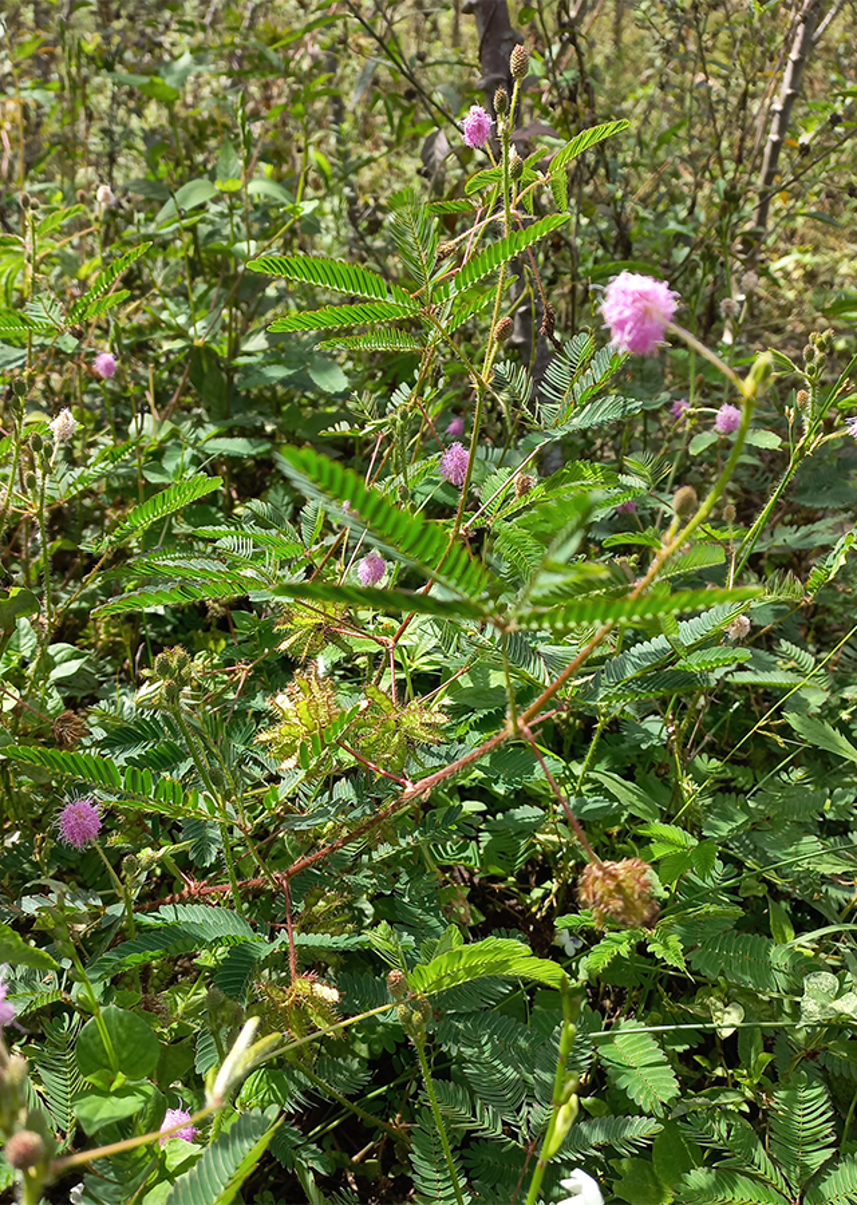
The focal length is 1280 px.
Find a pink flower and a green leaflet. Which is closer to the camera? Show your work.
Pink flower: pixel (638, 312), depth: about 27.5 cm
Green leaflet: pixel (628, 608), depth: about 22.6 cm
Compare the depths: 22.6 < 27.5
Closer to the camera: green leaflet
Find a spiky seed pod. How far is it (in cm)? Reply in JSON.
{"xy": [619, 893], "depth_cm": 25.9}
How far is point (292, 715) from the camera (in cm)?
34.8
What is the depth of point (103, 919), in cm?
35.6
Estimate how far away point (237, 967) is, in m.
0.32
